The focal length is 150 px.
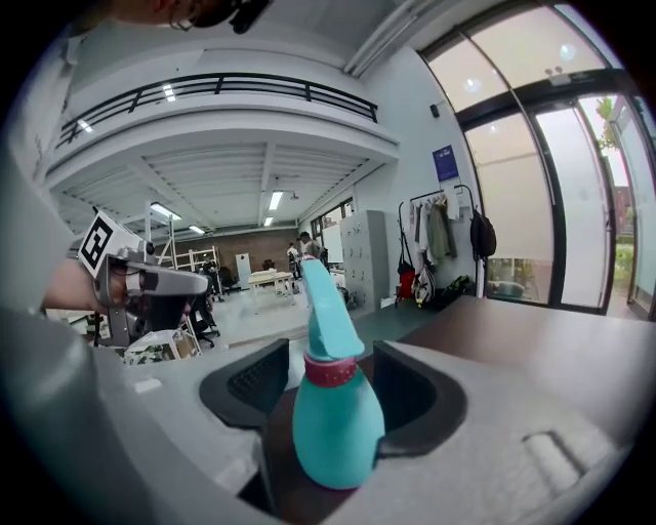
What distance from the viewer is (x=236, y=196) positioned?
3.21 meters

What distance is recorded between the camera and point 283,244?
5.67 meters

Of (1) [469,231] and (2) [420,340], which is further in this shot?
(1) [469,231]

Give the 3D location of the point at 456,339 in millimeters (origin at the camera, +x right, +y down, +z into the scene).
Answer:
(263, 154, 249)

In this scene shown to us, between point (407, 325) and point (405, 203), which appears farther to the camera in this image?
point (405, 203)

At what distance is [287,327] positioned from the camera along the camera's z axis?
2.50 meters

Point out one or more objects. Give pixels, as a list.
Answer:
- teal spray bottle (335, 420)

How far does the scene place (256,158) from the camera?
206.3 centimetres

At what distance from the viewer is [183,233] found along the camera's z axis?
434.2 centimetres

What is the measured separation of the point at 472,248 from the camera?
4.693 feet

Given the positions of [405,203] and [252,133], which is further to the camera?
[405,203]

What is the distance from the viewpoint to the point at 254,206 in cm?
413.0

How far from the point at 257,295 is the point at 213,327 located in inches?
87.56

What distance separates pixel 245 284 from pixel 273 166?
442.5cm

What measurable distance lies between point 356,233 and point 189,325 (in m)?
2.92

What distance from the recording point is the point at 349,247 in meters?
3.00

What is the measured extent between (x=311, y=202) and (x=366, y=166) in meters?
2.44

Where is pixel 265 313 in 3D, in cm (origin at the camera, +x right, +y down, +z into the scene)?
(-137.7, 106.5, 323.9)
